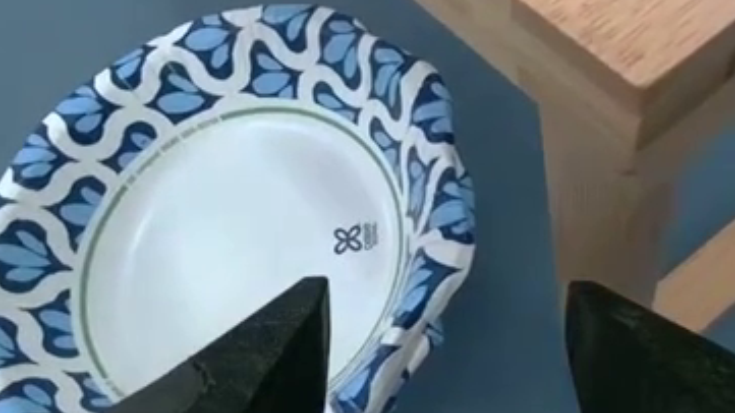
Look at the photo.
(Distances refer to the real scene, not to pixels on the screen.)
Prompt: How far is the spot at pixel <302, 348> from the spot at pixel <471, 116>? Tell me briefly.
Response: 208 mm

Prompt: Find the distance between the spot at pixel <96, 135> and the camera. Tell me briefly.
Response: The camera is 274 mm from the spot at pixel <96, 135>.

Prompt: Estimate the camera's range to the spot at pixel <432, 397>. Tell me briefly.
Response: Roughly 228 mm from the viewpoint.

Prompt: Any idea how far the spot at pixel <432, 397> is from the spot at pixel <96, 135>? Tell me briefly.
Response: 171 mm

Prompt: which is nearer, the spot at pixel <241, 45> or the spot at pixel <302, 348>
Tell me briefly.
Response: Pretty sure it's the spot at pixel <302, 348>.

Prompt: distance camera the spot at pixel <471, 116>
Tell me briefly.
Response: Roughly 279 mm from the viewpoint.

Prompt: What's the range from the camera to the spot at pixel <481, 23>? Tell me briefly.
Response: Maybe 86 mm.

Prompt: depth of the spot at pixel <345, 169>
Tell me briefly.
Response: Close to 265 mm.

